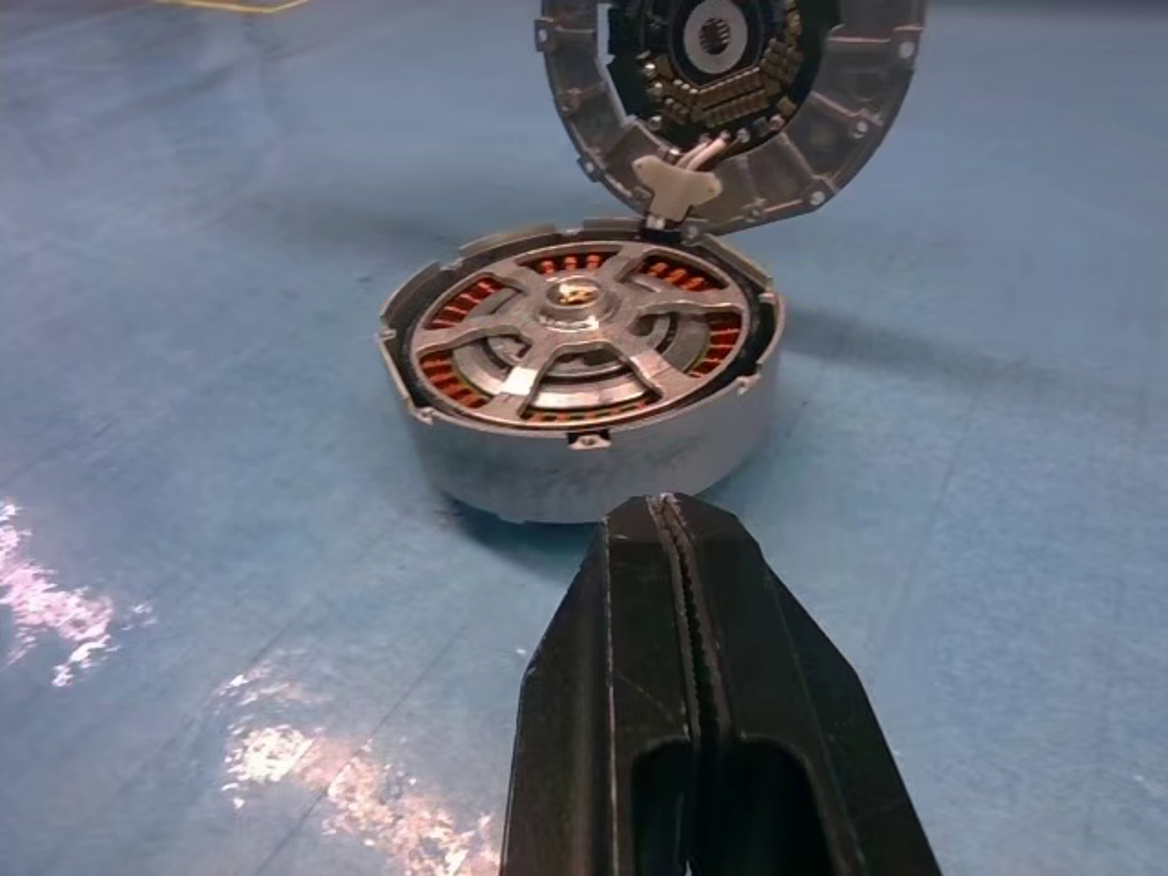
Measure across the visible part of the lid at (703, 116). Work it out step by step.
Real size ≈ 8.5 cm
Edge pixels: (563, 116), (893, 116)
Apparent size = 893 - 563 = 330 px
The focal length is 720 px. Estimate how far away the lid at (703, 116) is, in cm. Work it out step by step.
Distance = focal length × real size / apparent size = 720 × 8.5 / 330 = 18.5 cm
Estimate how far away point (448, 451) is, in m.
0.154
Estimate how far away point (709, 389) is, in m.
0.155
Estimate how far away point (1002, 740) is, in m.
0.127
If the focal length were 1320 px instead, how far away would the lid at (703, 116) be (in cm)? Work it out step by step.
Distance = focal length × real size / apparent size = 1320 × 8.5 / 330 = 34.0 cm
